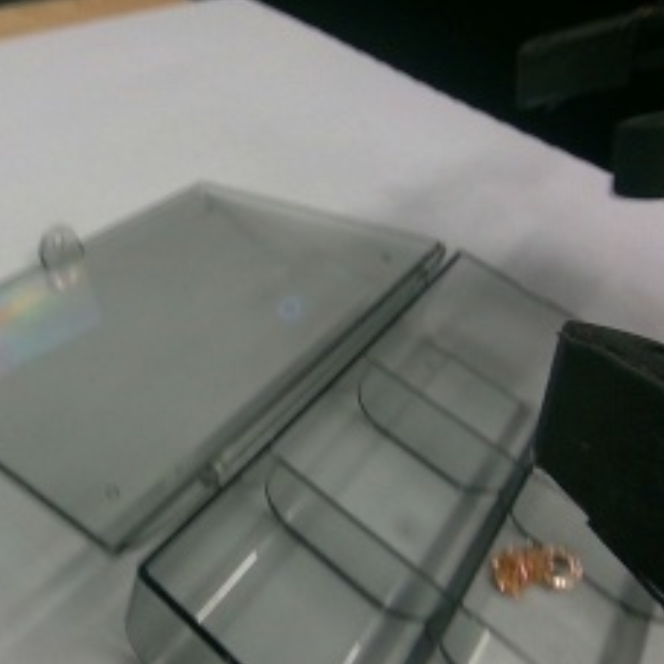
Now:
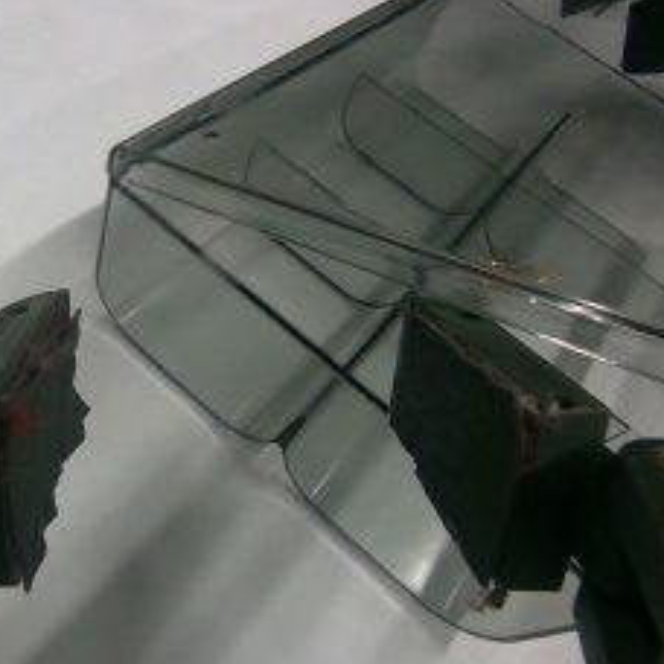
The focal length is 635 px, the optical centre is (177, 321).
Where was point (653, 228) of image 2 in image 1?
out of view
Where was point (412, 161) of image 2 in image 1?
[426, 428]
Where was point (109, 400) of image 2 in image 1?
out of view
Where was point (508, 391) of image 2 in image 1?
on the gripper
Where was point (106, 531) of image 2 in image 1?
out of view
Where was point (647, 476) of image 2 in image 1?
on the gripper
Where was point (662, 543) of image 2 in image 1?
on the gripper
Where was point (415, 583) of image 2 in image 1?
out of view
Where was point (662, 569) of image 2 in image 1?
on the gripper
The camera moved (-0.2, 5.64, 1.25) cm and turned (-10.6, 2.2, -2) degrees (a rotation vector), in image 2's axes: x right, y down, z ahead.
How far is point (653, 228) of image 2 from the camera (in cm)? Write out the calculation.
Same point in image 1: out of view, so can't triangulate
Depth by eye ≈ 22.8 cm
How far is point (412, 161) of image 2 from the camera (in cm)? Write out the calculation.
Same point in image 1: (426, 428)
Lens distortion: small
With the camera's turn undone = (426, 428) rotated by (10.6, -2.2, 2) degrees = (393, 317)
Parallax in y = 317 - 161 = 156 px
Pixels from centre = 317 - 321 = -4 px
Depth = (focal length · move down - pixels from centre · move ahead) / parallax = (635 · 5.64 - (-4) · 1.25) / 156 = (3581.4 - (-5)) / 156 = 3586.4 / 156 = 23.0 cm
